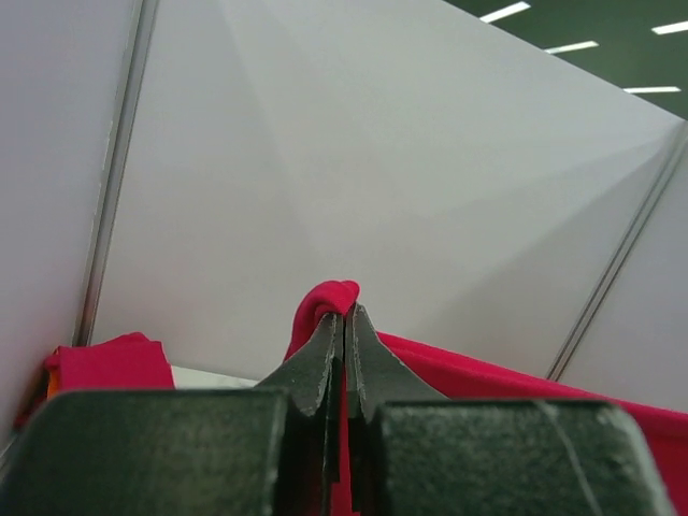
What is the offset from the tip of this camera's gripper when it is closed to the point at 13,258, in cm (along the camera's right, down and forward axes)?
(-44.0, -2.0, 39.7)

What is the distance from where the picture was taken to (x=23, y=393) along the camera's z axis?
0.703 m

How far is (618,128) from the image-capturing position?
3.241 ft

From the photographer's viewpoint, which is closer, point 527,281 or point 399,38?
point 399,38

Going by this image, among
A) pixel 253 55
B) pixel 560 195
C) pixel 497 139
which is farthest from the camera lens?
pixel 560 195

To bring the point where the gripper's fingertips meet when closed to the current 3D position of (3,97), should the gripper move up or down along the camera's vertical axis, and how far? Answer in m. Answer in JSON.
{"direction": "up", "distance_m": 0.190}

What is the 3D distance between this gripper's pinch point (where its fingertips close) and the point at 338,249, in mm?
818

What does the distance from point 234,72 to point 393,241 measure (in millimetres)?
487

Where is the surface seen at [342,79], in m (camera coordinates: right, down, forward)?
(-0.016, -0.363, 0.843)

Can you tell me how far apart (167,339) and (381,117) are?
2.260 ft

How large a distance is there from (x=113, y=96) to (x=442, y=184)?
26.70 inches

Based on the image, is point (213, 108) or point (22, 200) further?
point (213, 108)

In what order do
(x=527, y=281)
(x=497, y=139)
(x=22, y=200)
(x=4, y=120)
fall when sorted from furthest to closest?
1. (x=527, y=281)
2. (x=497, y=139)
3. (x=22, y=200)
4. (x=4, y=120)

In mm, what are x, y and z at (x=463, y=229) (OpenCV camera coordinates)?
(272, -72, 1007)

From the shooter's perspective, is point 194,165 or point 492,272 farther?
point 492,272

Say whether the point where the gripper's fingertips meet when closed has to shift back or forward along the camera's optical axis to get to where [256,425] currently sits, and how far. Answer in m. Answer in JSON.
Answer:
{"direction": "back", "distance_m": 0.117}

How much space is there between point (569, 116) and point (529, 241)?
0.991 feet

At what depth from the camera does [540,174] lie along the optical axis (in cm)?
99.4

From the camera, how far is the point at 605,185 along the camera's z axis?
40.75 inches

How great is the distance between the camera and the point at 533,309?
1.124 m

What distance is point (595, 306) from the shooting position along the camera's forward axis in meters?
1.136

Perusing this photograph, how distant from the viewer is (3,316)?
565 millimetres

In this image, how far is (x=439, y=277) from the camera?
3.408 ft

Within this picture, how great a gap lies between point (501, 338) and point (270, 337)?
61.5 centimetres

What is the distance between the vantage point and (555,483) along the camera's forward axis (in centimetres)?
2.9

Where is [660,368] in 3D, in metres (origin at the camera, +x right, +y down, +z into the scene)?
(0.706, 0.247, 0.946)

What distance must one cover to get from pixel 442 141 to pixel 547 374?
756mm
